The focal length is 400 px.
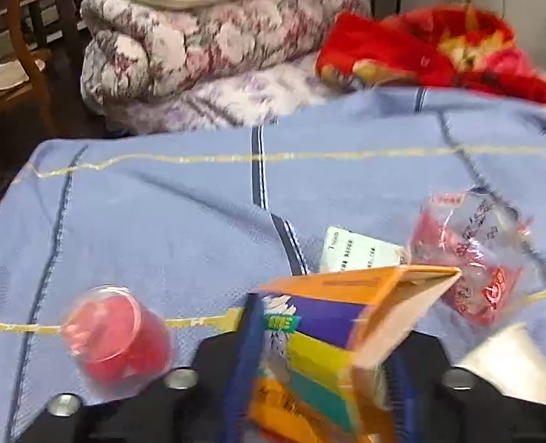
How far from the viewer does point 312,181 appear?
0.28 m

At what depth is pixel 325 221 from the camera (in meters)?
0.25

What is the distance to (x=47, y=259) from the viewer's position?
0.24 meters

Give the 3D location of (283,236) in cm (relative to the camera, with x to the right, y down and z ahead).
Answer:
(0.6, 0.9, 23.9)

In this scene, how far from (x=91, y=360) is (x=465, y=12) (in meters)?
0.97

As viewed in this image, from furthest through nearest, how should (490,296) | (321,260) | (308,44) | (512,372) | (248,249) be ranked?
(308,44), (248,249), (321,260), (490,296), (512,372)

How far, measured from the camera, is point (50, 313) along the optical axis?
209 mm

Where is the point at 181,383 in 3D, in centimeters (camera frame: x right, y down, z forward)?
(-2.0, 3.5, 7.9)

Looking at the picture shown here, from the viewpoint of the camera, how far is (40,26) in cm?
179.2

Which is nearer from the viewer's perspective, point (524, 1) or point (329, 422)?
point (329, 422)

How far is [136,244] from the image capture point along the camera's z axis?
247mm

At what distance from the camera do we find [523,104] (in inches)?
13.89

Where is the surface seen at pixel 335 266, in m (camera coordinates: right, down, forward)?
(0.030, 0.022, 0.191)

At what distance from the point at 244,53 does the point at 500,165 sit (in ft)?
2.37

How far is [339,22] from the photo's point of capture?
36.71 inches

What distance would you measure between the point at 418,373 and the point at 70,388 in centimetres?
17.5

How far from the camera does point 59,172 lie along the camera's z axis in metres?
0.31

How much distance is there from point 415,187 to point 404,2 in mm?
1417

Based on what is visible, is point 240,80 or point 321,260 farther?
point 240,80

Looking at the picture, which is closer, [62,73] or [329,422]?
[329,422]

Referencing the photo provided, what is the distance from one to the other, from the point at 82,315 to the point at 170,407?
125 mm

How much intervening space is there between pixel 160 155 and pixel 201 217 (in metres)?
0.09

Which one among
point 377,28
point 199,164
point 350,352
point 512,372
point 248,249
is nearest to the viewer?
point 350,352
